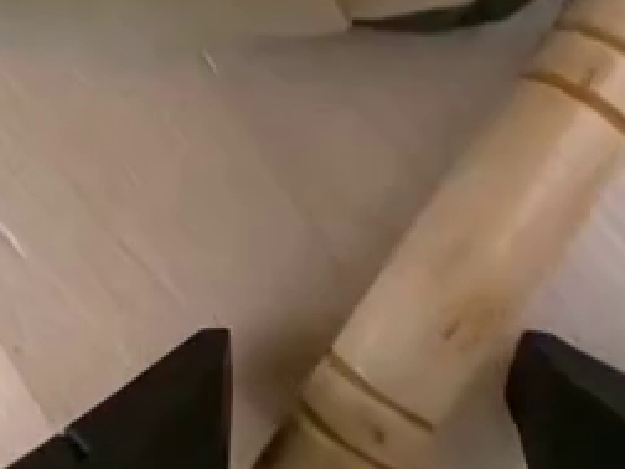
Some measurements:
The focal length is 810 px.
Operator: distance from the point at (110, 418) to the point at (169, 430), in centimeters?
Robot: 0.6 centimeters
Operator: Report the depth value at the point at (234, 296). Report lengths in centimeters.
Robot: 11.0 centimeters
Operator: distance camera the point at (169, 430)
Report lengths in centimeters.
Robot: 7.6 centimeters
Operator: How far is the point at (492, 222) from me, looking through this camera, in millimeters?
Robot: 97 millimeters
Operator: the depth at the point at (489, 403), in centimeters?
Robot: 10.7 centimeters
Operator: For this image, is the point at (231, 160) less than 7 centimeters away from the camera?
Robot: No
